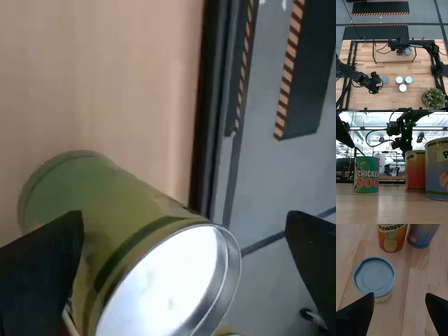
Operator: If you want to line up with the green-sided can at (x=131, y=248), is it a left or a right move?
Robot: left
Operator: How far into the scene is the green-sided can at (x=131, y=248), counting from the camera (cm)? Round it.
Robot: 10
